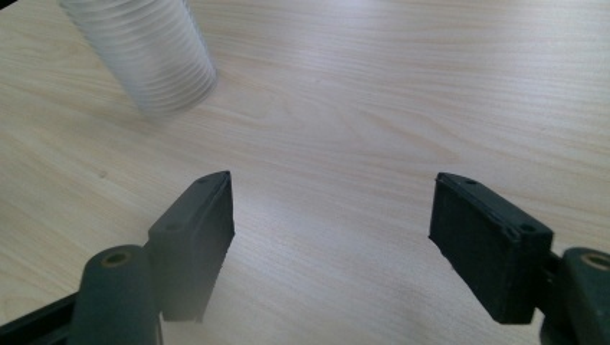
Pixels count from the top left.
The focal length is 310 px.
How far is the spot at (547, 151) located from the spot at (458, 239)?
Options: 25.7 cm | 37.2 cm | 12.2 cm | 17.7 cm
12.2 cm
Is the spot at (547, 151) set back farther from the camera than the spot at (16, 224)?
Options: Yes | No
No
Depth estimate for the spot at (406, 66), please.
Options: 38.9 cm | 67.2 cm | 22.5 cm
22.5 cm
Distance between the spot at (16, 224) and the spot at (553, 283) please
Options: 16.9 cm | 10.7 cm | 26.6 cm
26.6 cm
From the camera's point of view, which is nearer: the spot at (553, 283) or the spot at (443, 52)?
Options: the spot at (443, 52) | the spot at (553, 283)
the spot at (553, 283)
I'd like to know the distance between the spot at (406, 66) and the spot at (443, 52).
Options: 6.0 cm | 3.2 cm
3.2 cm
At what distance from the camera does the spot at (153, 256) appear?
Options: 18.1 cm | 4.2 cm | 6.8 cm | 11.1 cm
6.8 cm
